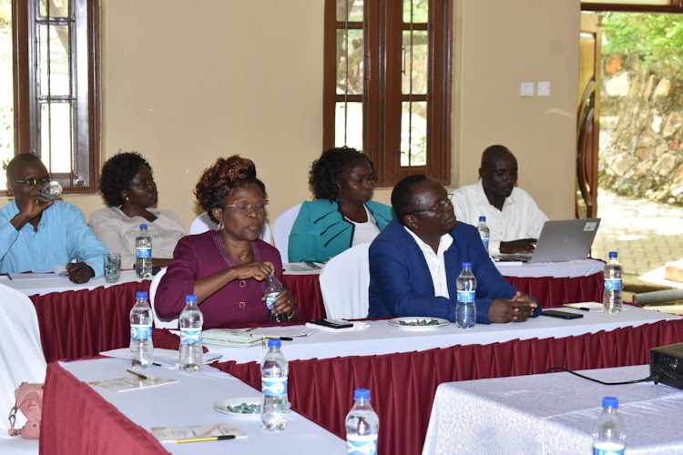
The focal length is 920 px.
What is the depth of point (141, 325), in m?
2.768
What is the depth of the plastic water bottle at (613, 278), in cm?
375.4
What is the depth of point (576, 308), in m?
3.844
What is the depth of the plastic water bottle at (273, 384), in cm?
216.2
